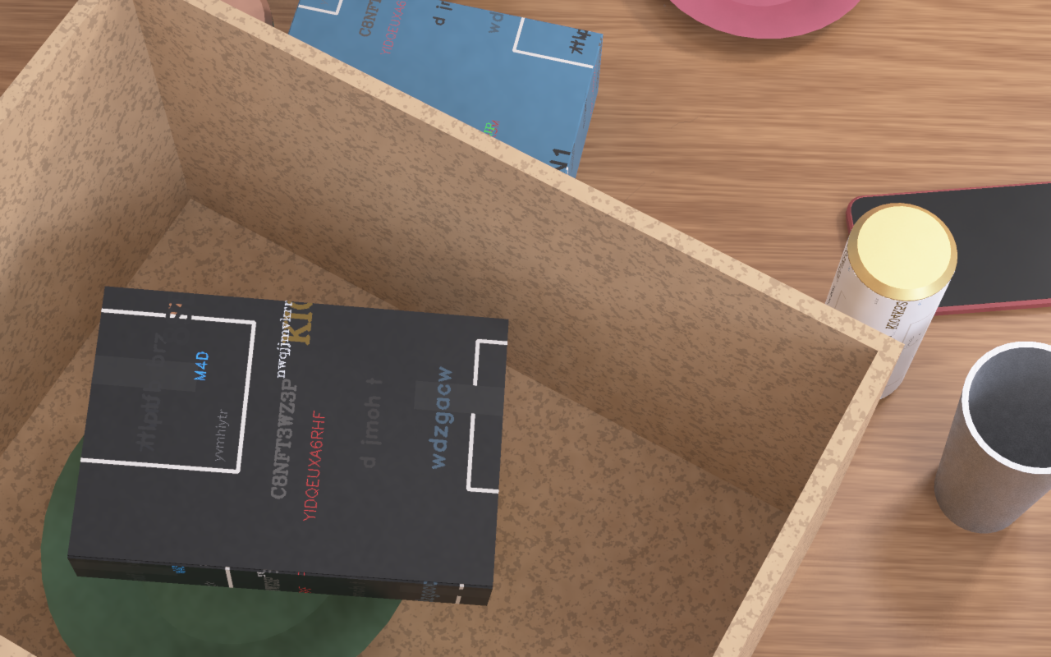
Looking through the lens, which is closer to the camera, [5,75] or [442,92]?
[442,92]

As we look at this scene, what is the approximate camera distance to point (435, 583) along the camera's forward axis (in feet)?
2.790

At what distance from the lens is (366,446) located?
86.8 cm

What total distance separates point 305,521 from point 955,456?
0.326 m

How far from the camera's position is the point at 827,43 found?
114.4 centimetres

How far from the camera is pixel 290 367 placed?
878 millimetres

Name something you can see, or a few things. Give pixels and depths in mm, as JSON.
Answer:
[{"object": "can", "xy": [895, 276], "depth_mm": 929}]

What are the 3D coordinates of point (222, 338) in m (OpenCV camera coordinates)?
(-0.137, 0.005, 0.880)

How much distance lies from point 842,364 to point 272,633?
296 mm

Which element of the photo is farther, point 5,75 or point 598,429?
point 5,75

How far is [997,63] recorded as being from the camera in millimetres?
1140

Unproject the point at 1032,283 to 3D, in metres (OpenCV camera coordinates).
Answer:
(0.279, -0.025, 1.070)

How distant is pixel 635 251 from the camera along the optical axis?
2.820ft

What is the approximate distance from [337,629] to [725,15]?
0.447 m

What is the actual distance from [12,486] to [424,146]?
30.7 centimetres

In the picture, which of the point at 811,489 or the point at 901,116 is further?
the point at 901,116

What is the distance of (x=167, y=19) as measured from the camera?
2.996 ft

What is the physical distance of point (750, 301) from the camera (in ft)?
2.761
